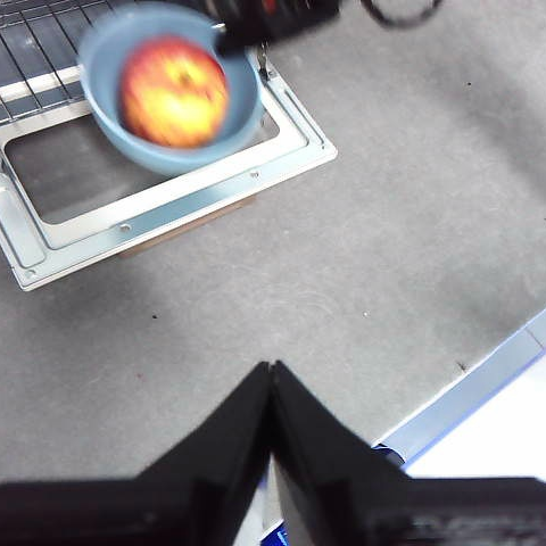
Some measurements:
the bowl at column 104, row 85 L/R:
left
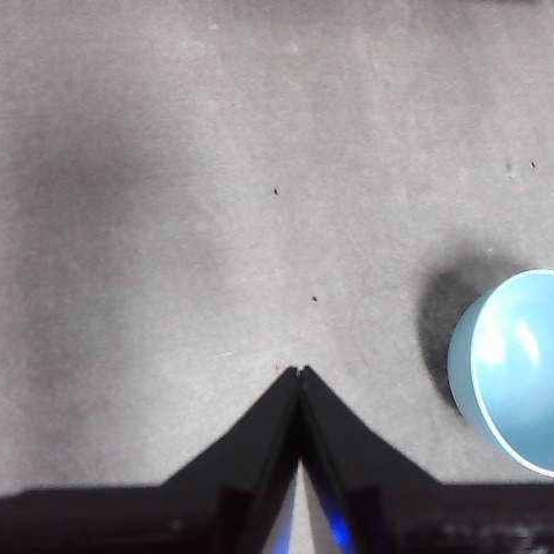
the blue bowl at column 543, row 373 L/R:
right
